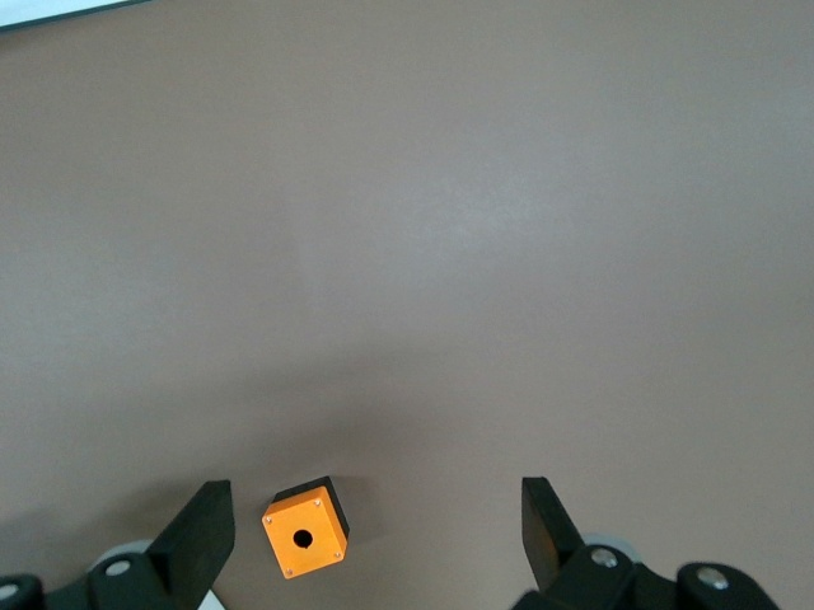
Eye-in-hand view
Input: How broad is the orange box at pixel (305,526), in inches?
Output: It's about 3.2 inches across.
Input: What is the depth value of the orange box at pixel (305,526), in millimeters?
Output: About 548 millimeters from the camera.
